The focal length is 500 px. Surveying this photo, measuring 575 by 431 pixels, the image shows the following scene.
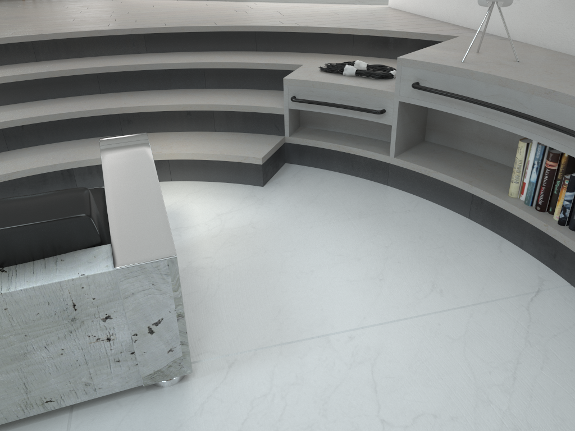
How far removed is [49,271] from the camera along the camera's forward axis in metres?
1.18

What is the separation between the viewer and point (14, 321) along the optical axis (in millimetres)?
1183

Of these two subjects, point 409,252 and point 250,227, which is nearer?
point 409,252

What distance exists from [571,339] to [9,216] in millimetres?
1725

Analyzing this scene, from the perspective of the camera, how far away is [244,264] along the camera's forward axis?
6.90 feet

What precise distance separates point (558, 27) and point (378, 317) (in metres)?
1.73

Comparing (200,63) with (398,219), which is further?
(200,63)

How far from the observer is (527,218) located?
82.4 inches

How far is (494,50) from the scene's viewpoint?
8.18 ft

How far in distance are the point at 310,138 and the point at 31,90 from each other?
177cm

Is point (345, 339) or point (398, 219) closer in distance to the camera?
point (345, 339)

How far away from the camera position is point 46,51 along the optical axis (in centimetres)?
334

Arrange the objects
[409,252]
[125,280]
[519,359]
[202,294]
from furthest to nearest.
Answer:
[409,252] → [202,294] → [519,359] → [125,280]

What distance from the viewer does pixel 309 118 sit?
306cm

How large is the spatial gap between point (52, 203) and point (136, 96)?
219 cm

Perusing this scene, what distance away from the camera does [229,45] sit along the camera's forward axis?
349 cm

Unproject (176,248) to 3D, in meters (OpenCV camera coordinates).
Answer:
(-0.50, 0.21, 2.23)

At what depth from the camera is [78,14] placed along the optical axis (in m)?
4.13

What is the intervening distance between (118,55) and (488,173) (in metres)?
2.55

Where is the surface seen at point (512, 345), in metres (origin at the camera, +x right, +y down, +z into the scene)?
(0.75, 0.48, 1.66)

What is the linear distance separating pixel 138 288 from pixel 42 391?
0.44m

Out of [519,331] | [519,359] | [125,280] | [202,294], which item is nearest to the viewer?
[125,280]

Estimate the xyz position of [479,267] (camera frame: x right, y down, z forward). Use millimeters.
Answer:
(790, 277, 2044)
